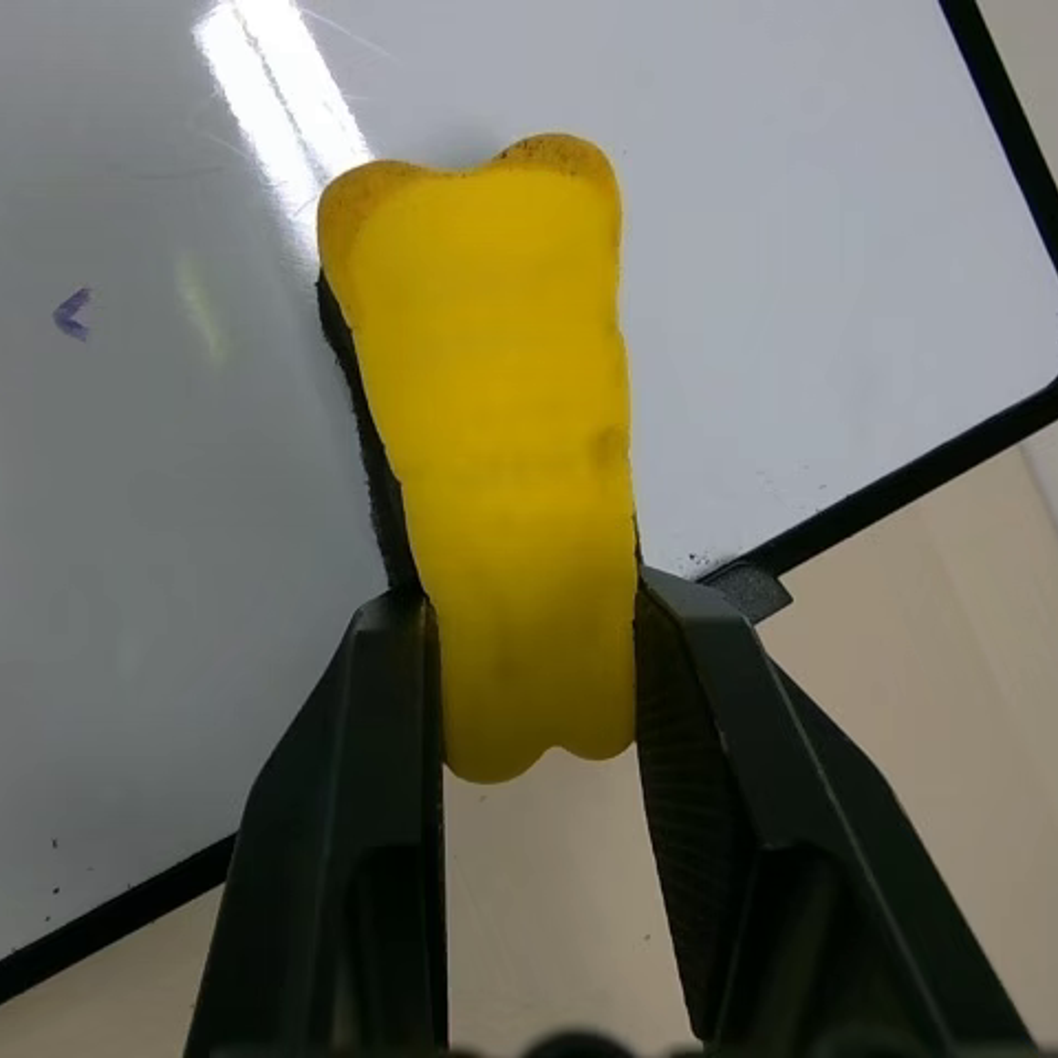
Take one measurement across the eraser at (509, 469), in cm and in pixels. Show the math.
Actual size ≈ 6.1 cm
Edge pixels: (461, 171), (555, 747)
Size in pixels = √((555 − 461)² + (747 − 171)²) = 584 px
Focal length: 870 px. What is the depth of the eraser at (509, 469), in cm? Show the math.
Depth = focal length × actual size ÷ size in pixels = 870 × 6.1 ÷ 584 = 9.1 cm
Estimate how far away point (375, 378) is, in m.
0.091
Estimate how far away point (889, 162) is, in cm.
12.1
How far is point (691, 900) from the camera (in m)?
0.075
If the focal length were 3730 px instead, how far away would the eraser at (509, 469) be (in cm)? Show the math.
Depth = focal length × actual size ÷ size in pixels = 3730 × 6.1 ÷ 584 = 39.0 cm
